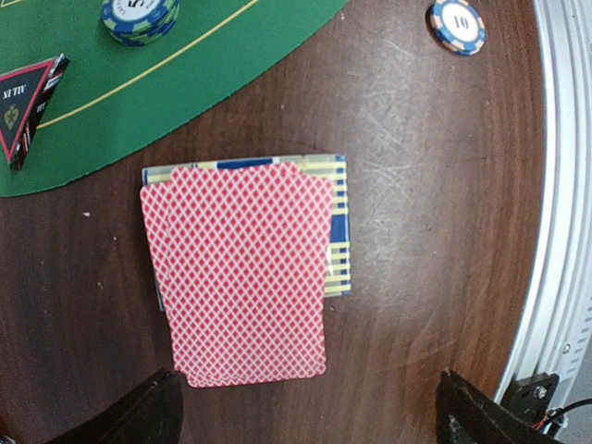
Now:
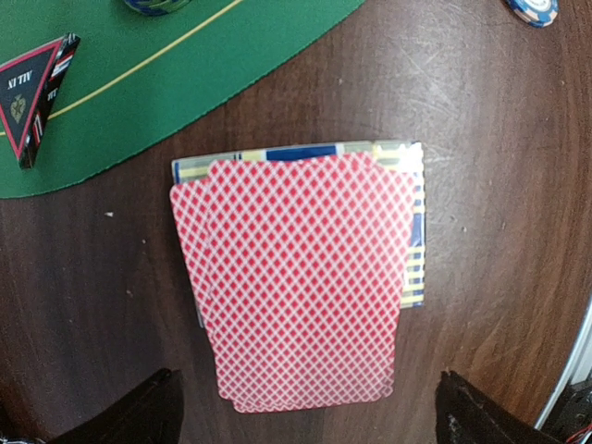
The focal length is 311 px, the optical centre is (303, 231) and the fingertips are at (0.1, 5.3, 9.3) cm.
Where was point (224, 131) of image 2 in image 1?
[185, 147]
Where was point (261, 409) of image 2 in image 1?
[211, 383]
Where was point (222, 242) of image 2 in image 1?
[179, 232]
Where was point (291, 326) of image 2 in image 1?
[233, 304]
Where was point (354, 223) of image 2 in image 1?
[283, 218]
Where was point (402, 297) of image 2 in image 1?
[329, 285]
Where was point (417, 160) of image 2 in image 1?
[341, 170]
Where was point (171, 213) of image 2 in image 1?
[140, 208]
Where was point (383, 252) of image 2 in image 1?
[307, 243]
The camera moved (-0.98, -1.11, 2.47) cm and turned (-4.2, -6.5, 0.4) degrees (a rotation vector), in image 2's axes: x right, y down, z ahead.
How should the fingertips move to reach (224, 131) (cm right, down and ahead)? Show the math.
In image 1: (185, 147)
Lens distortion: small
Corrected for the turn = (185, 147) rotated by (4.2, 6.5, -0.4) degrees = (221, 126)
Disparity in y = 126 - 131 = -5 px, too small to triangulate
Depth by eye ≈ 11.9 cm
Right of the camera ≈ -3.2 cm
Down from the camera ≈ -4.0 cm
Offset = (right, down, depth) - fingertips = (-3.2, -4.0, 11.9) - (0.1, 5.3, 9.3) = (-3.3, -9.3, 2.6) cm
Between the fingers? no
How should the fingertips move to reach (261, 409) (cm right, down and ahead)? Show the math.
In image 1: (211, 383)
Lens distortion: large, but it has little effect on this depth
Corrected for the turn = (211, 383) rotated by (4.2, 6.5, -0.4) degrees = (251, 353)
Disparity in y = 353 - 409 = -56 px
Pixels from centre = 353 - 231 = 122 px
Depth = (focal length × move down - pixels from centre × move ahead) / disparity = (311 × (-1.11) - 122 × 2.47) / (-56) = (-345.21 - 301.34) / (-56) = -646.55 / (-56) = 11.5 cm
Right of the camera ≈ -1.8 cm
Down from the camera ≈ 7.4 cm
Offset = (right, down, depth) - fingertips = (-1.8, 7.4, 11.5) - (0.1, 5.3, 9.3) = (-1.9, 2.1, 2.2) cm
Between the fingers? no
